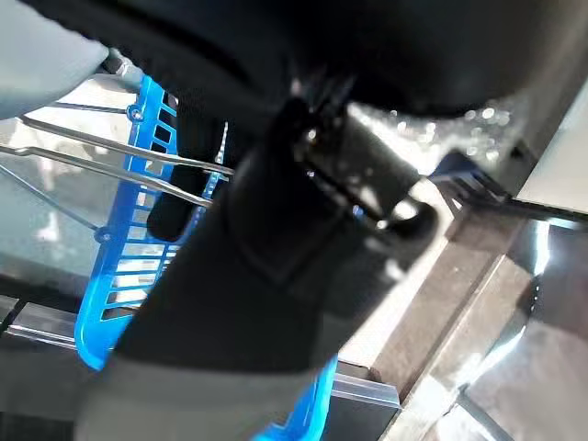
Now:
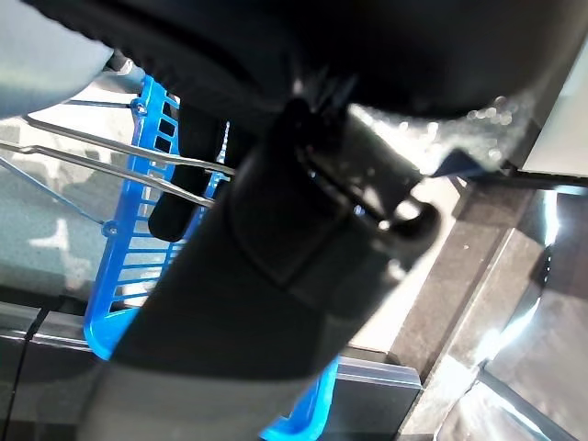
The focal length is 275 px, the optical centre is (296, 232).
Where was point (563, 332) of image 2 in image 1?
[545, 362]
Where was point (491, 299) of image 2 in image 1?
[476, 323]
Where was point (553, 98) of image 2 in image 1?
[552, 130]
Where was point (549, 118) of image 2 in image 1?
[547, 151]
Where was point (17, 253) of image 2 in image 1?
[2, 239]
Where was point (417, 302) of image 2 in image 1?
[403, 320]
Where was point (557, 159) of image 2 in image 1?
[551, 191]
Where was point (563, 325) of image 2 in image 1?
[545, 356]
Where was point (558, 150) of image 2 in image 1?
[553, 182]
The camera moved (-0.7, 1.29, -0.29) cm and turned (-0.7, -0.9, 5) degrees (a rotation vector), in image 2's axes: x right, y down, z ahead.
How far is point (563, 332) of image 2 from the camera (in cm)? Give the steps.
Same point in image 1: (545, 362)
Lens distortion: small
Corrected for the turn = (545, 362) rotated by (0.7, 0.9, -5) degrees = (562, 337)
Parallax in y = 337 − 332 = 5 px, too small to triangulate
Estimated depth ≈ 64.7 cm
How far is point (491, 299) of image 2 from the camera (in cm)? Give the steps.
Same point in image 1: (476, 323)
Lens distortion: small
Corrected for the turn = (476, 323) rotated by (0.7, 0.9, -5) degrees = (489, 304)
Parallax in y = 304 − 299 = 5 px, too small to triangulate
Estimated depth ≈ 67.1 cm
